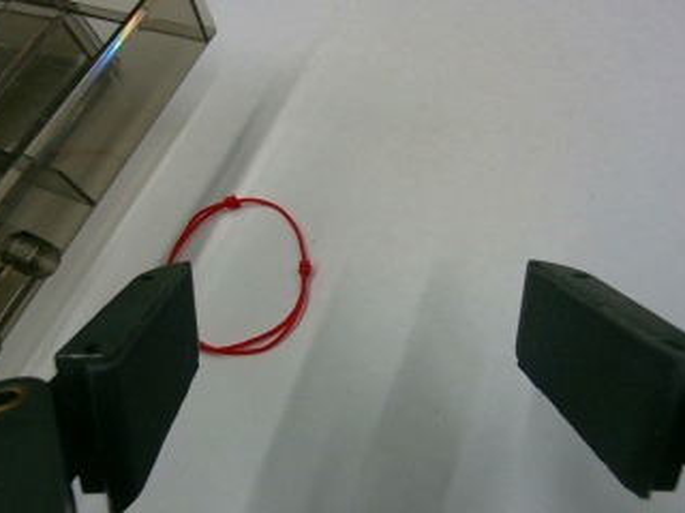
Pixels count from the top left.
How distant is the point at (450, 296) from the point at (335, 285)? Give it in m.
I get 0.036 m.
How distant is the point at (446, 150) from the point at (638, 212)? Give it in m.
I get 0.063 m.
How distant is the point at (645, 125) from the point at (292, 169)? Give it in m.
I get 0.122 m.
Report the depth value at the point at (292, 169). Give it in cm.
Somewhere near 17.3 cm.
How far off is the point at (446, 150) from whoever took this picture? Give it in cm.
Somewhere near 16.7 cm.
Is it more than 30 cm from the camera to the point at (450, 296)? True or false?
False.
